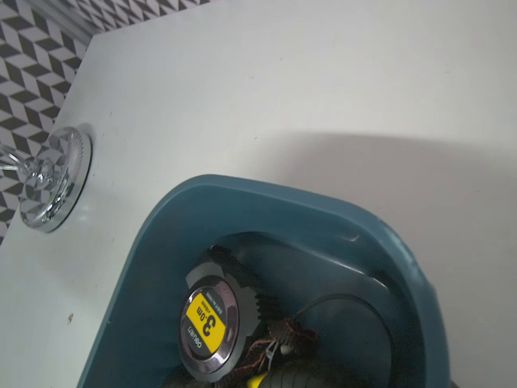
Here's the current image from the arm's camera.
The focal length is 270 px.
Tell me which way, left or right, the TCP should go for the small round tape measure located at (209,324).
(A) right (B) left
(B)
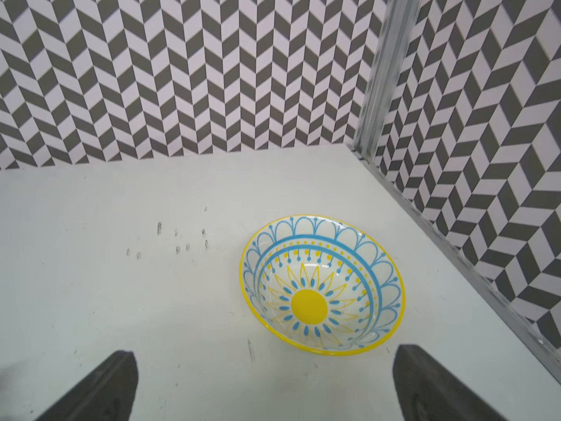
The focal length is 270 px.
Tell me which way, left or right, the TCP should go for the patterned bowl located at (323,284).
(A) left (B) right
(B)
